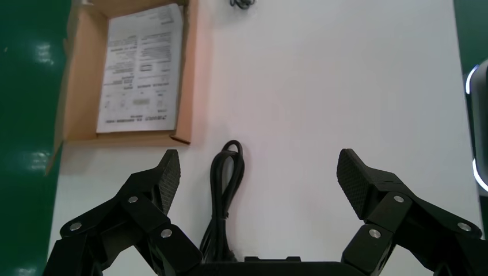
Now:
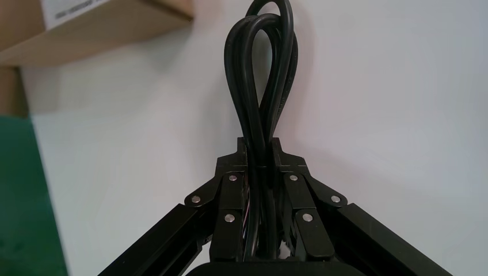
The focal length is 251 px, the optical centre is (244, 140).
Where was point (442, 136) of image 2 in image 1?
[276, 218]
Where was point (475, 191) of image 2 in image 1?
[289, 245]
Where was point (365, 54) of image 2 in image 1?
[248, 177]
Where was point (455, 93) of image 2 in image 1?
[281, 199]
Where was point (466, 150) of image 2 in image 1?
[285, 225]
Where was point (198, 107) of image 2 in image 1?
hidden
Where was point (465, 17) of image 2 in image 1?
[283, 169]
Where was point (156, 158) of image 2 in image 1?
hidden
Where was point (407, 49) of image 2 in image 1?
[264, 177]
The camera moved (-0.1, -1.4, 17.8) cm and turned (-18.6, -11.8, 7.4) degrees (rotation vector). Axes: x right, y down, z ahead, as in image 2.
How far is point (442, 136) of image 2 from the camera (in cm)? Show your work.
Same point in image 1: (276, 218)
Lens distortion: small
Without the rotation = (276, 218) rotated by (18.6, 11.8, -7.4) degrees = (333, 128)
Disparity in x = 333 - 442 = -109 px
Pixels from centre = 333 - 244 = 89 px
Depth = (focal length · move right - pixels from centre · move ahead) / disparity = (251 · (-0.1) - 89 · 17.8) / (-109) = (-25.1 - 1584.2) / (-109) = -1609.3 / (-109) = 14.8 cm
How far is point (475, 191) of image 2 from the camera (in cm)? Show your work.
Same point in image 1: (289, 245)
Lens distortion: small
Without the rotation = (289, 245) rotated by (18.6, 11.8, -7.4) degrees = (348, 152)
Disparity in x = 348 - 475 = -127 px
Pixels from centre = 348 - 244 = 104 px
Depth = (focal length · move right - pixels from centre · move ahead) / disparity = (251 · (-0.1) - 104 · 17.8) / (-127) = (-25.1 - 1851.2) / (-127) = -1876.3 / (-127) = 14.8 cm
